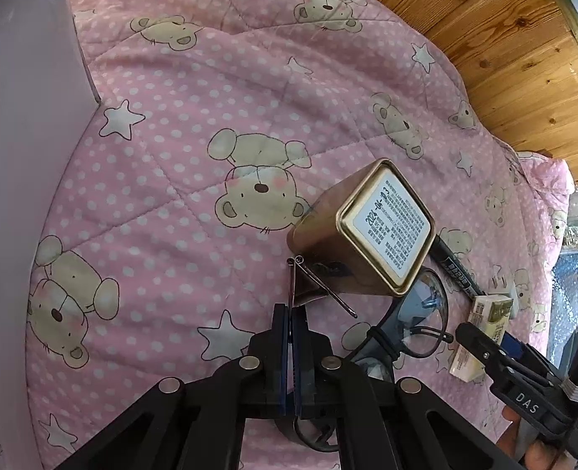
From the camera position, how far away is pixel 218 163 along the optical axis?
12.5 cm

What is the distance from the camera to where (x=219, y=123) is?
127 mm

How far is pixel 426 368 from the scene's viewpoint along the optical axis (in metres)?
0.158

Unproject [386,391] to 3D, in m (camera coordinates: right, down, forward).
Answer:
(0.031, 0.049, 0.066)

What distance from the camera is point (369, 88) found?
170mm

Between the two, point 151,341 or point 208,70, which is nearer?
point 151,341

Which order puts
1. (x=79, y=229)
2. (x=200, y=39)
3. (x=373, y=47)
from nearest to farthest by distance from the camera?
(x=79, y=229)
(x=200, y=39)
(x=373, y=47)

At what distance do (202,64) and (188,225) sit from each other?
0.319 ft

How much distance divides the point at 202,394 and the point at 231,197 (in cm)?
9.0

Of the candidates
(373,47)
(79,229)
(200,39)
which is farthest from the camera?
(373,47)

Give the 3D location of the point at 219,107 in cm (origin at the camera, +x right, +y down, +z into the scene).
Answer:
(-3.9, -7.2, 12.8)

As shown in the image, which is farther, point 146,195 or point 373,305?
point 373,305

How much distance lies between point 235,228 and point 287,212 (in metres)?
0.029

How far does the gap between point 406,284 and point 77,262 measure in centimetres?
15.1

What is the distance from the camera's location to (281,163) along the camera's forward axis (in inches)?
5.42

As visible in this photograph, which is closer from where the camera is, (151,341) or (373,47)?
(151,341)

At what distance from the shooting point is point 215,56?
12.2 centimetres

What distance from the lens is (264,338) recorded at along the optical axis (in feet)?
0.310

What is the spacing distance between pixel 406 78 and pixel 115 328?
26.5cm

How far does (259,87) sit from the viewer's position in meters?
0.134

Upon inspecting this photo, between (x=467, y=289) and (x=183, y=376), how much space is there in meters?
0.221

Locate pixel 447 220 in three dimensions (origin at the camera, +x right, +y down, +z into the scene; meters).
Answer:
(0.132, -0.013, 0.185)

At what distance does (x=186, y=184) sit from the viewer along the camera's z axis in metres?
0.117
